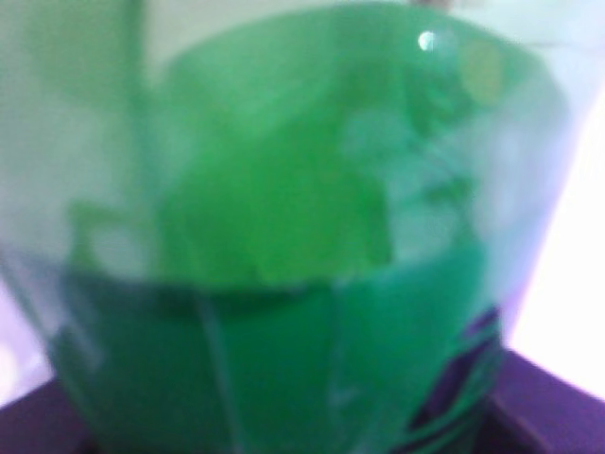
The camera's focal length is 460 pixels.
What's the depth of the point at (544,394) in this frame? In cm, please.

6.8 cm

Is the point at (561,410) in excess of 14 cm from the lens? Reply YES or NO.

NO

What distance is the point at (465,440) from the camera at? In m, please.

0.067 m

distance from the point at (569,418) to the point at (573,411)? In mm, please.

2 mm

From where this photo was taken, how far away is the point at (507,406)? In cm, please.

6.5 cm

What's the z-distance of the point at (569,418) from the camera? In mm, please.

61 mm

